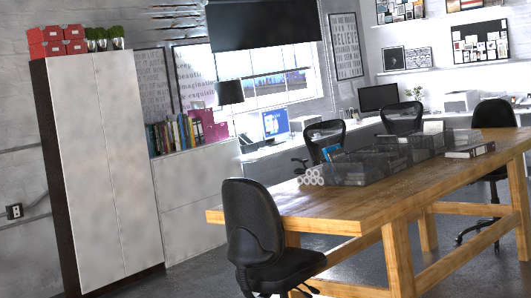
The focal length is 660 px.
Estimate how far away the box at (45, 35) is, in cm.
551.4
